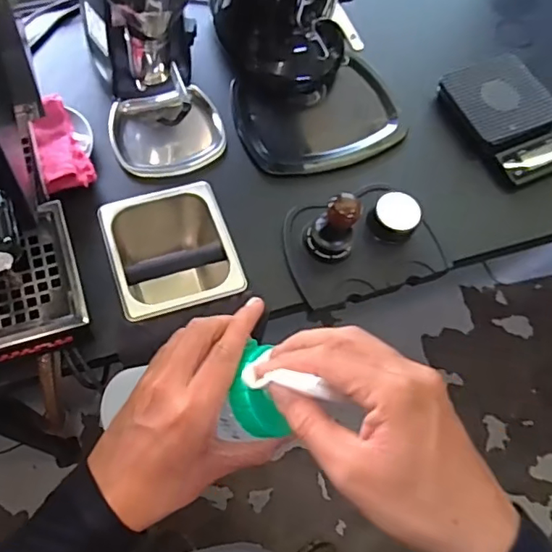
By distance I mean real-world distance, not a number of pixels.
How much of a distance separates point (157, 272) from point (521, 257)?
1415 millimetres

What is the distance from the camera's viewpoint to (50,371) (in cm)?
61.2

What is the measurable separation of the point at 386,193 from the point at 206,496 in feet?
3.387

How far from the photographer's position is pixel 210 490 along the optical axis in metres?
1.441

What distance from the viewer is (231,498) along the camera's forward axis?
1.466 meters

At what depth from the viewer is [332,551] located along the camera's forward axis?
55.91 inches

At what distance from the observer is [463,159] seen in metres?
0.887

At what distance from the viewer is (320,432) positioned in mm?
310

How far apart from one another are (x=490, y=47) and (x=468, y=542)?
2.919ft

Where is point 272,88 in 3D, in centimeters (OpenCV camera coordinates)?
(-1.2, -30.0, 88.2)

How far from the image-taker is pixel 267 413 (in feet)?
1.152

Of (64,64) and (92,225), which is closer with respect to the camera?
(92,225)

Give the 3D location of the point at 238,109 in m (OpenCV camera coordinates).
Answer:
(-0.063, -0.257, 0.838)

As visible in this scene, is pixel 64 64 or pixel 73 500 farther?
pixel 64 64

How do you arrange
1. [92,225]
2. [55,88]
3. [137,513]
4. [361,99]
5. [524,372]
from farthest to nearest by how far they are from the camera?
[524,372], [361,99], [55,88], [92,225], [137,513]

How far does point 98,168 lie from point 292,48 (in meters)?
0.343

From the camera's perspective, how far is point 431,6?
3.368 ft

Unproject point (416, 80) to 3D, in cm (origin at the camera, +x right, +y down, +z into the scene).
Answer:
(21.7, -31.7, 93.0)

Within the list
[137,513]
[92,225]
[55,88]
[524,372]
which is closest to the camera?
[137,513]

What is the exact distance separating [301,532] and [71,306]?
1.116 m

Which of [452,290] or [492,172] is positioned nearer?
[492,172]

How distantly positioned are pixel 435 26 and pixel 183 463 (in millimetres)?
923

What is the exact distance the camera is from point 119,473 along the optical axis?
333mm
